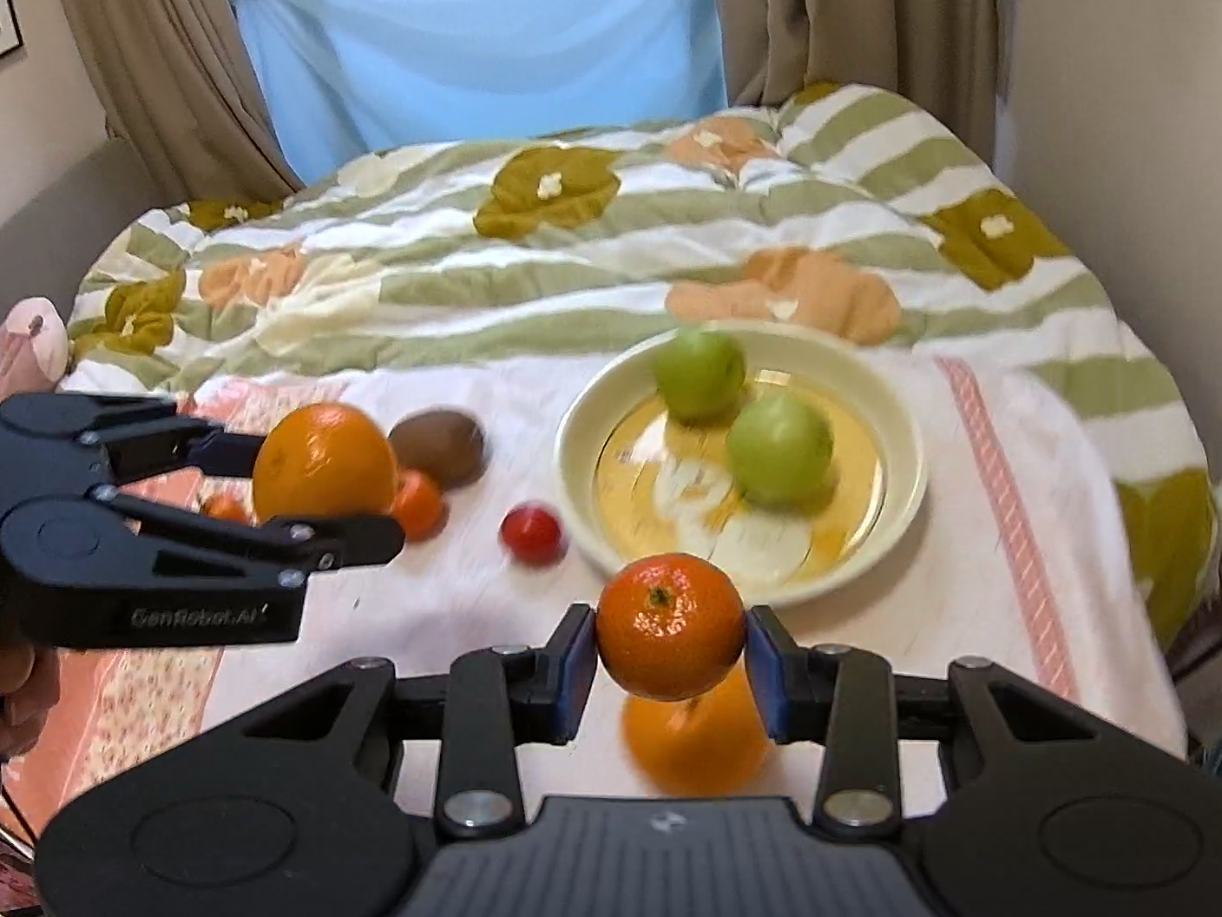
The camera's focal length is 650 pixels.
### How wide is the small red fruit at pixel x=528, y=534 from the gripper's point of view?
3.6 cm wide.

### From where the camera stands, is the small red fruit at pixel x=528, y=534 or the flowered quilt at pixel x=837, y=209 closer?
The small red fruit, it seems.

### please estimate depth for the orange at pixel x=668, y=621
Its depth is about 12.9 cm.

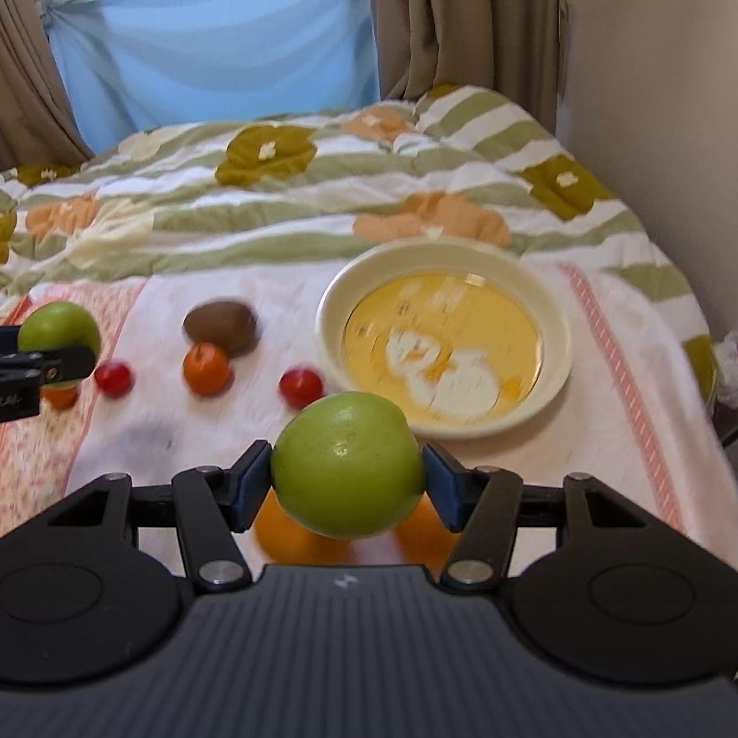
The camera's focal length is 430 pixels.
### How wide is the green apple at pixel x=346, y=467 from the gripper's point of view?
4.7 cm wide.

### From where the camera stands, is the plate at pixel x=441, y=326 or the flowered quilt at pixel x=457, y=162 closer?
The plate, it seems.

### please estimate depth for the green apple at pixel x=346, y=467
Its depth is about 11.9 cm.

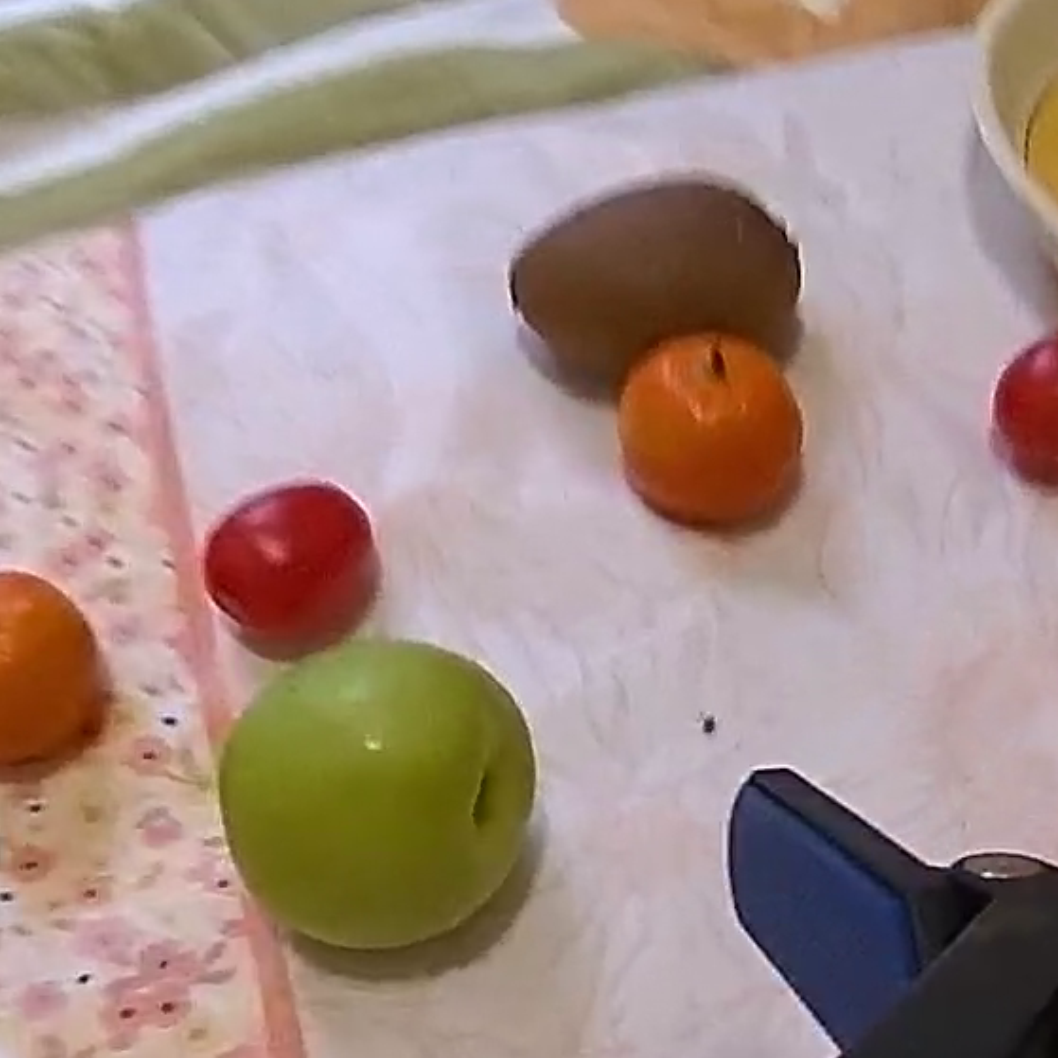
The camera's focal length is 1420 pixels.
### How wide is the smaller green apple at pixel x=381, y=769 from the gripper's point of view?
5.2 cm wide.

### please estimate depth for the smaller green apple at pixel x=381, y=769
Its depth is about 22.2 cm.

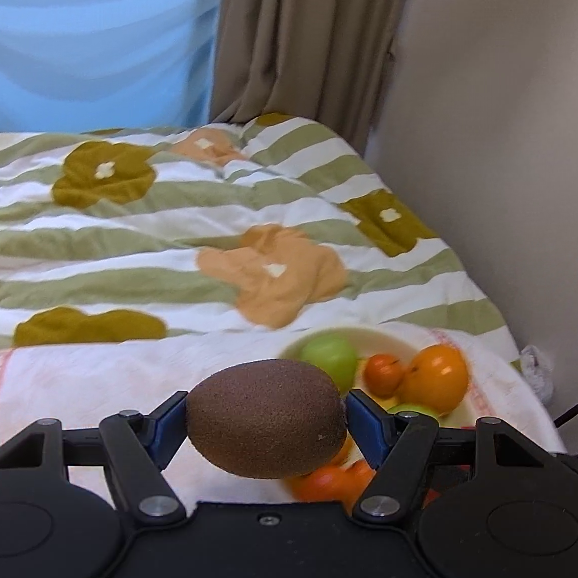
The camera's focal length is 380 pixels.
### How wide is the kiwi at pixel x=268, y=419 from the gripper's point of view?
6.1 cm wide.

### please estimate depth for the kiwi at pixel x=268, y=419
Its depth is about 13.0 cm.

